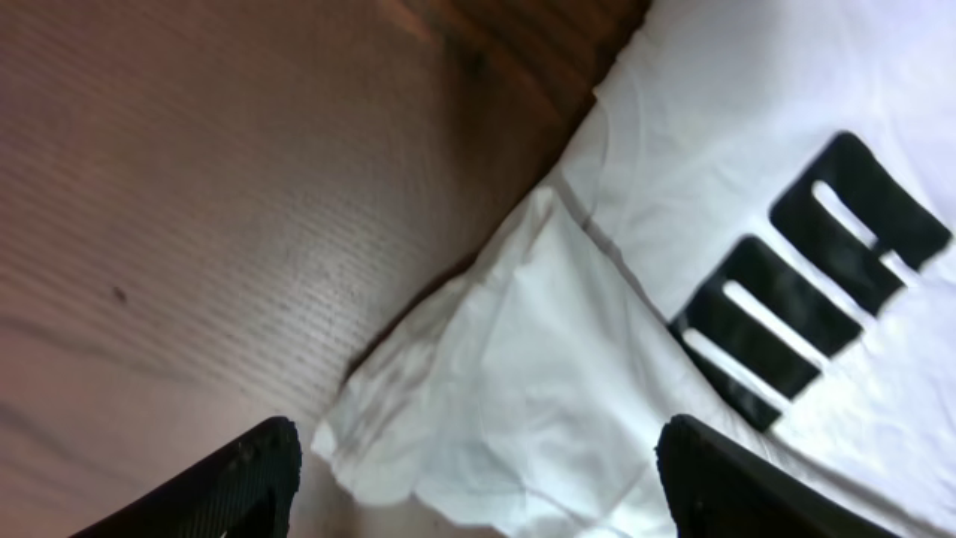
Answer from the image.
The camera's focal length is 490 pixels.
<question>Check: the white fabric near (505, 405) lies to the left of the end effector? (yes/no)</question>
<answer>No</answer>
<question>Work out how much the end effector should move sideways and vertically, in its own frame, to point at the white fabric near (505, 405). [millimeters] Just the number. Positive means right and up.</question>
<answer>12, -87</answer>
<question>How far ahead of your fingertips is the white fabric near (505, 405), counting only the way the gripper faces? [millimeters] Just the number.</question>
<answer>108</answer>
